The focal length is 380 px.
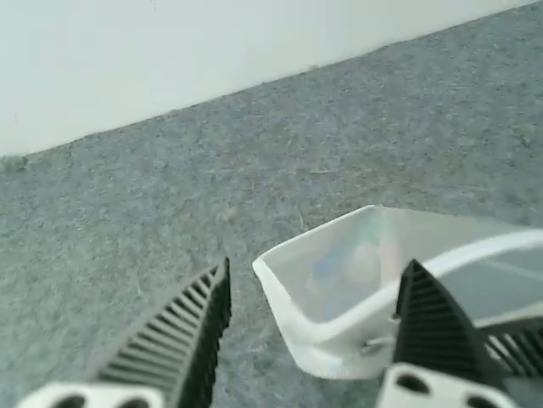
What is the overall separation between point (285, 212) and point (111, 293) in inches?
6.43

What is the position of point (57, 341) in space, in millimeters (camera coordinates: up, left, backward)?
(-107, 172, -309)

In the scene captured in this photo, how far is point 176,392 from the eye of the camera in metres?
0.077

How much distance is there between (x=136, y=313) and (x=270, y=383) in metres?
0.123

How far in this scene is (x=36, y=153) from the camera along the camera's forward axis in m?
0.435

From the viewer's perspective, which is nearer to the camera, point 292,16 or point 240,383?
point 240,383

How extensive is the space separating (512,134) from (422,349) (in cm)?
34.7

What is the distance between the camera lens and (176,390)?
77 mm

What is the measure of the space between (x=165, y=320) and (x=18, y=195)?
38.8 cm

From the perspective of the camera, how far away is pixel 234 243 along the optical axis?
1.091 feet

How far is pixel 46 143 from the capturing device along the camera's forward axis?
454 mm

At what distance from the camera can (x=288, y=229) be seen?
0.332 metres

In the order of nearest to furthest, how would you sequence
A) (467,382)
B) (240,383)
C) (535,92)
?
1. (467,382)
2. (240,383)
3. (535,92)

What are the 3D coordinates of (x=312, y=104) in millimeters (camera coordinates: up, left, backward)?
(111, -44, -411)

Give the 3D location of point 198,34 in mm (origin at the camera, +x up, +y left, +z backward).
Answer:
(192, 80, -426)

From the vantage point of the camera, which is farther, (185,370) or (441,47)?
(441,47)

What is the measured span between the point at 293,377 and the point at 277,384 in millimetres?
12

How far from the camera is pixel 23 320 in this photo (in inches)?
12.70

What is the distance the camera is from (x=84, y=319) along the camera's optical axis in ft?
1.035

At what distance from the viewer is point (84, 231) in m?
0.364

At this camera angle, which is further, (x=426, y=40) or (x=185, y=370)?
(x=426, y=40)

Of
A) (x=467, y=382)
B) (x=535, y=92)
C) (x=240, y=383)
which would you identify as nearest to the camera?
(x=467, y=382)

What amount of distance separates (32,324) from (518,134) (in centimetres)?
45.8
